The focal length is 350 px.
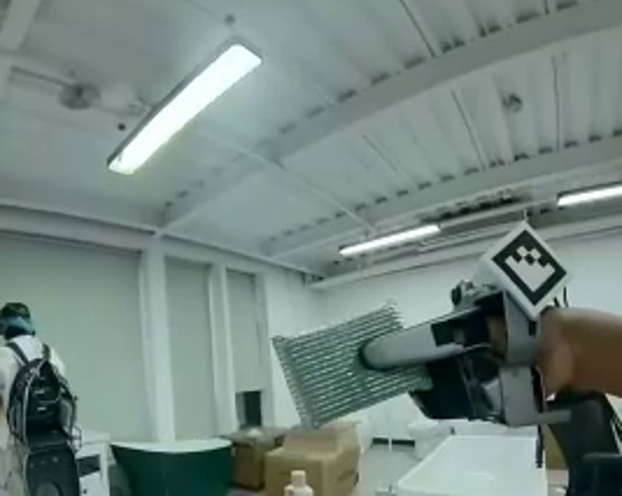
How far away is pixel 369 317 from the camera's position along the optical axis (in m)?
0.338

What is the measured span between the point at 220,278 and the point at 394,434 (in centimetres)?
326.9

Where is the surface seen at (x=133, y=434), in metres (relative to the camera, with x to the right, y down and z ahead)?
(-1.580, 1.713, 2.646)

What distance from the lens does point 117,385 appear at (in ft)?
8.825

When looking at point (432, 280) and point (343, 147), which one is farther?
point (432, 280)

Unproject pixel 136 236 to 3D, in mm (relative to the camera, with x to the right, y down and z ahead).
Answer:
(-1731, -194, 3346)

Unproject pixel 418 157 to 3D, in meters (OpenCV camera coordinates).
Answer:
(0.944, -0.801, 3.341)

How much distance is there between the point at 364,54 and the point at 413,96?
0.369m

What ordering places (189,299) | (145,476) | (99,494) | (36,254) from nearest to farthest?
(99,494)
(145,476)
(36,254)
(189,299)

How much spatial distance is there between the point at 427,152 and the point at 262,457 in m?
3.118

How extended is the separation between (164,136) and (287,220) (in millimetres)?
2383

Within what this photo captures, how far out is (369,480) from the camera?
3.148 metres

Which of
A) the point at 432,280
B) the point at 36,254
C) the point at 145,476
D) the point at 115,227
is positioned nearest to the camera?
the point at 145,476

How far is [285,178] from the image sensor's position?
3315 millimetres

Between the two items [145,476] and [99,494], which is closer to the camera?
[99,494]

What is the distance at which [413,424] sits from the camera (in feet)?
13.129

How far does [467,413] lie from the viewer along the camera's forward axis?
0.315m

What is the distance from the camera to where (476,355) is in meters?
0.306

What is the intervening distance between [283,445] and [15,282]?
9.428 ft

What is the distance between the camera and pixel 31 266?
2.340m

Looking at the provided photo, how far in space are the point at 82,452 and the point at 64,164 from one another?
2188 millimetres

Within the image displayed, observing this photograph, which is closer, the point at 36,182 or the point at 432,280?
the point at 36,182

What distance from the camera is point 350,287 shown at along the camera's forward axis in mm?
5591
